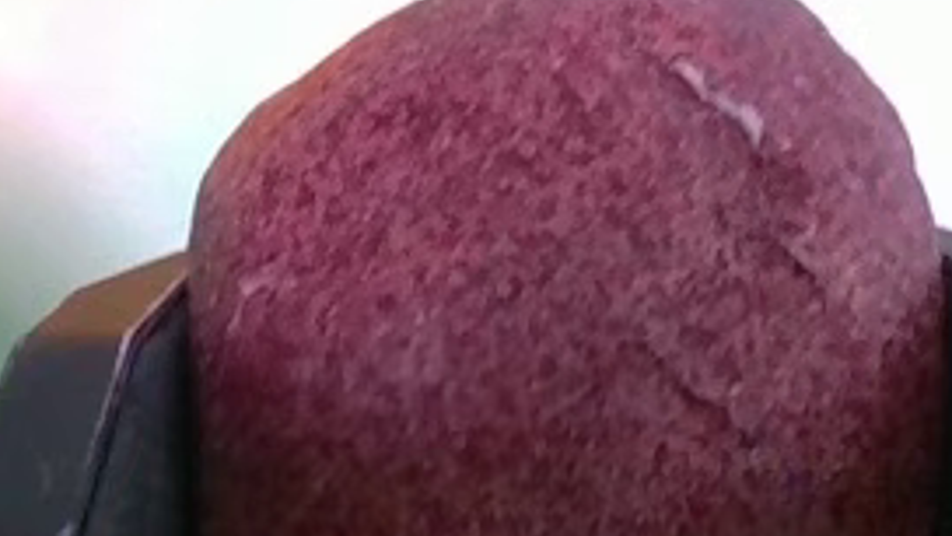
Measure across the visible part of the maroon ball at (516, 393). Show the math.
True size ≈ 4.5 cm
Endpoints: (202, 407), (943, 375)
Size in the image = √((943 − 202)² + (407 − 375)²) = 742 px
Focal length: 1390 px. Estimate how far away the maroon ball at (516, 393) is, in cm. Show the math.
Depth = focal length × true size ÷ size in the image = 1390 × 4.5 ÷ 742 = 8.4 cm
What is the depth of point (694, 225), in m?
0.079
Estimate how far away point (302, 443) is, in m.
0.078
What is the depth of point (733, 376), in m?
0.078
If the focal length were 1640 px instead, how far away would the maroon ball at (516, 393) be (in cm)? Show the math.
Depth = focal length × true size ÷ size in the image = 1640 × 4.5 ÷ 742 = 9.9 cm
